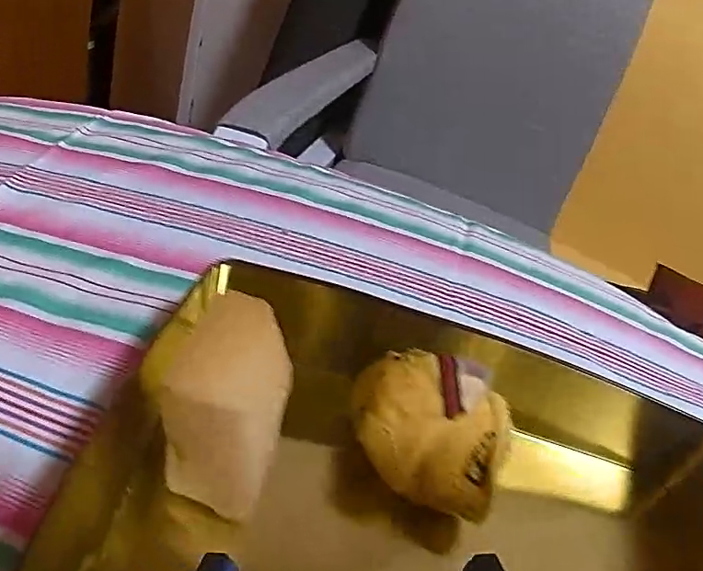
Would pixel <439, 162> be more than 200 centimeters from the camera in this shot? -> no
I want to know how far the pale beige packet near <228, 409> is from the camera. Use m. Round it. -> 0.18 meters or so.
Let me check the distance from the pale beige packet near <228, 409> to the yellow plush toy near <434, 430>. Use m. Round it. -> Estimated: 0.08 meters.
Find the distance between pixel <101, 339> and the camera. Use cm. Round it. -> Pixel <101, 339> sits about 27 centimeters away.
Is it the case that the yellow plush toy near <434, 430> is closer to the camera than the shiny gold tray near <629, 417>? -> yes
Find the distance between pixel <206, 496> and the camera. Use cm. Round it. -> Pixel <206, 496> sits about 20 centimeters away.
